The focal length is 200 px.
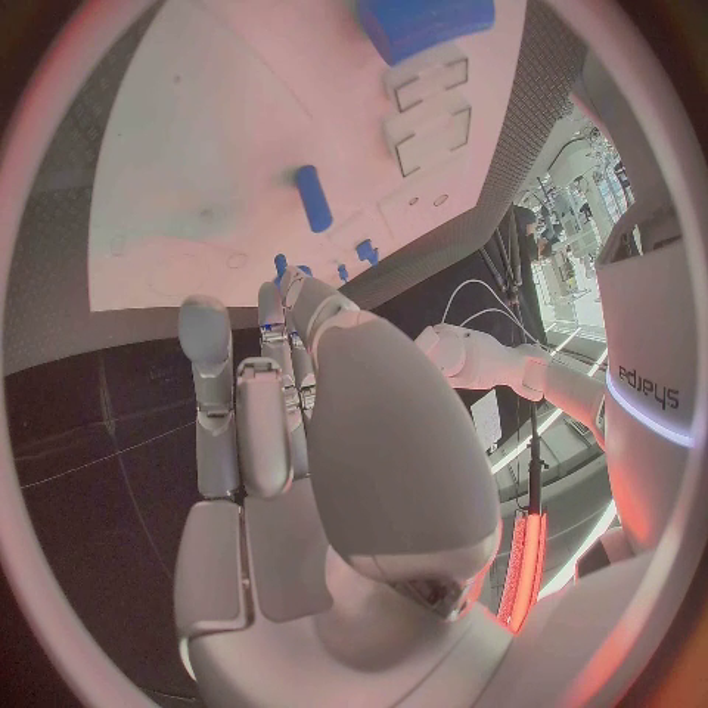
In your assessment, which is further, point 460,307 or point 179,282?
point 460,307

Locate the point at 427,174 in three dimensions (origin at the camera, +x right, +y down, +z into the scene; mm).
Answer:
(84, -150, 168)

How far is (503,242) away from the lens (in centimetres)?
61.7

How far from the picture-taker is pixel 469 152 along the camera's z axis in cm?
15.1

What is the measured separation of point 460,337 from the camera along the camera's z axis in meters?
0.357

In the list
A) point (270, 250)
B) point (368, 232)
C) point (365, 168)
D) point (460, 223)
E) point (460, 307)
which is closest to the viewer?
point (365, 168)

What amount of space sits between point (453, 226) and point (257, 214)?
1.175 feet

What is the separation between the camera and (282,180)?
0.122 m

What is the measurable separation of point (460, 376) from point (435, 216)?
24.5cm

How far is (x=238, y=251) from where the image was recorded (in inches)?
6.85

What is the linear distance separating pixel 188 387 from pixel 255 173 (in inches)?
29.86

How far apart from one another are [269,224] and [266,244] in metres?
0.028

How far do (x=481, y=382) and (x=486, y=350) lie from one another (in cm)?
5.7

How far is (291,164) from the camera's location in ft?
0.370

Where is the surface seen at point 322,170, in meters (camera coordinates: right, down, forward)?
(-0.020, -0.114, 0.130)

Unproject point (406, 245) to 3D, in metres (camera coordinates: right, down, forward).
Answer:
(0.112, -0.162, 0.347)

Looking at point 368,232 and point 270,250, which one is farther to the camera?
point 368,232

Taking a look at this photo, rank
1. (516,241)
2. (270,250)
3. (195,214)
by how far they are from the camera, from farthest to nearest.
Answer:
(516,241) → (270,250) → (195,214)

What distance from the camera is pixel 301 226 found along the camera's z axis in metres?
0.184

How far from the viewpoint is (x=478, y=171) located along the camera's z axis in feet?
0.612

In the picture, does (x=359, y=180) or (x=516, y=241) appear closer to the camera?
(x=359, y=180)

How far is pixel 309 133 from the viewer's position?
96mm

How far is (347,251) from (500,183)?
0.909 feet
